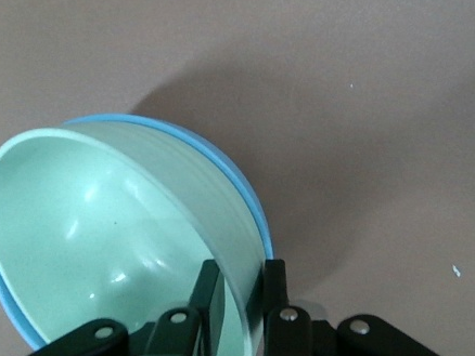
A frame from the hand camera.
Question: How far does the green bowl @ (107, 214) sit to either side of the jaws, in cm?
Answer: left by 7.0 centimetres

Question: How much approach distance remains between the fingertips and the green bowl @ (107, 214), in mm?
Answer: ~47 millimetres

